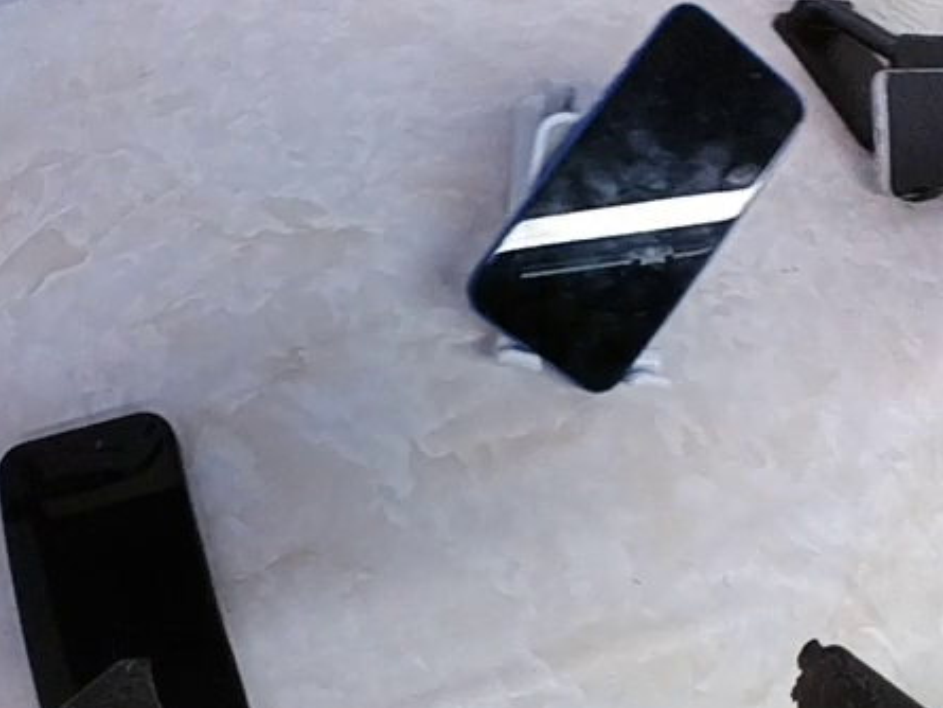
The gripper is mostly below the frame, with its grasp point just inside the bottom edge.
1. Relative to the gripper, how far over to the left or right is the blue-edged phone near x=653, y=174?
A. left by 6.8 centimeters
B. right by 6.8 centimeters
B
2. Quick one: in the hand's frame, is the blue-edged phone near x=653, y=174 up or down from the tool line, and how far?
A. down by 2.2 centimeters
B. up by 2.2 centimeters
B
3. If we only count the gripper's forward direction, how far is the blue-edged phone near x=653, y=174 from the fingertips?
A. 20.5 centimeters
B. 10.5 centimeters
A
